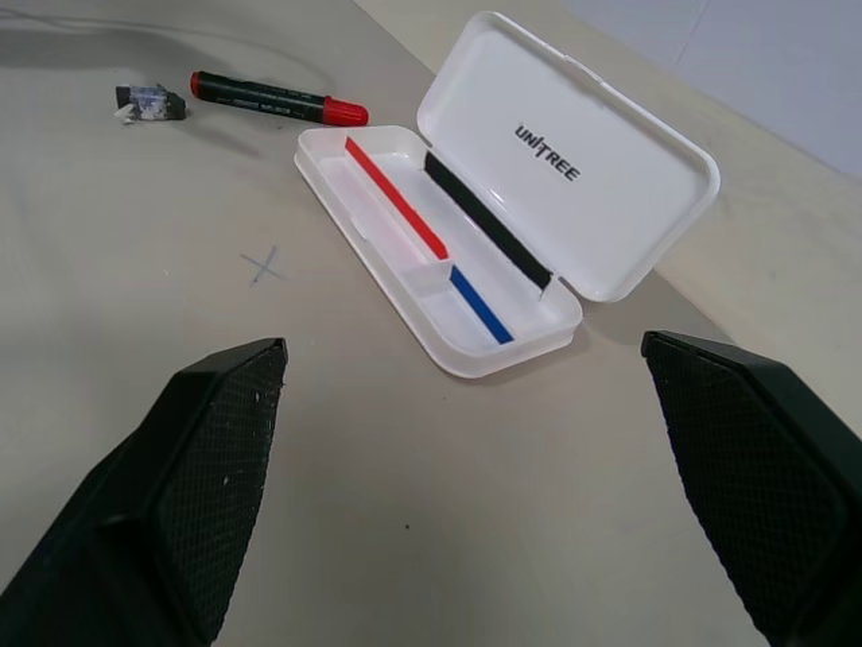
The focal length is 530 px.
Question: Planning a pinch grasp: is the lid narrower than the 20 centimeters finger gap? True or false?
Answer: True.

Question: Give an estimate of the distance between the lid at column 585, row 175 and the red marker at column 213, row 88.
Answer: 27.0 centimeters.

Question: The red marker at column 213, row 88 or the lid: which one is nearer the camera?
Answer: The lid.

